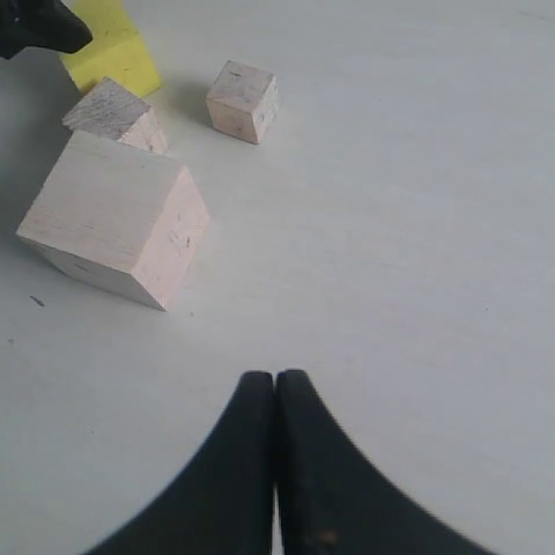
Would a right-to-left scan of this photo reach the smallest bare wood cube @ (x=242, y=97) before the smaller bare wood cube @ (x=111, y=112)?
yes

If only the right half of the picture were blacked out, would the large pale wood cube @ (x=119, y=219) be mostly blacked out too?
no

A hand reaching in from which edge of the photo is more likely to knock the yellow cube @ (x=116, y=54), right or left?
left

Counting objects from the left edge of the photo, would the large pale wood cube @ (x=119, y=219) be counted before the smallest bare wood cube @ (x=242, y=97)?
yes

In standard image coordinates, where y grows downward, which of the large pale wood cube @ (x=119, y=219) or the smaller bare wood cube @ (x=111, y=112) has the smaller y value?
the smaller bare wood cube

